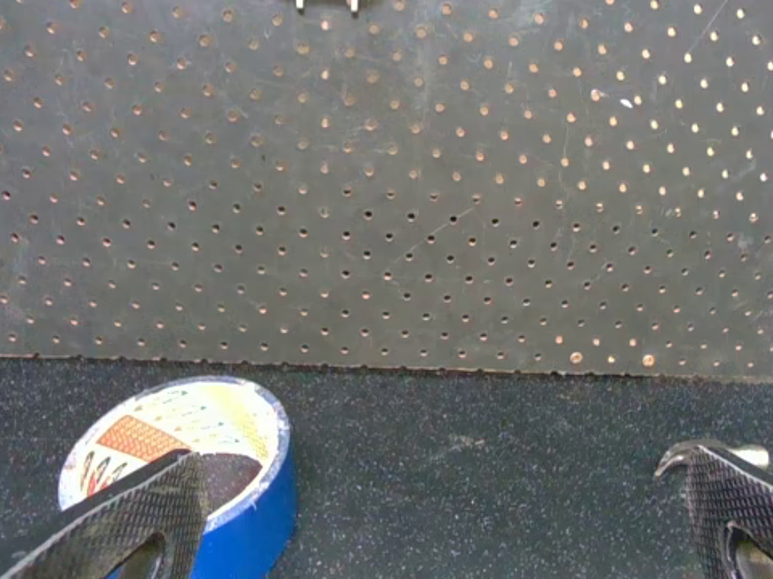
How far should I advance the hand so its fingertips are level with the tape roll at (260, 518), in centimetres? Just the number. Answer: 7.0
Please give the horizontal and the vertical move that line up the jaws with the tape roll at (260, 518). Use centimetres. Just the number. Count left and down as positive. Answer: (+7.8, +10.8)
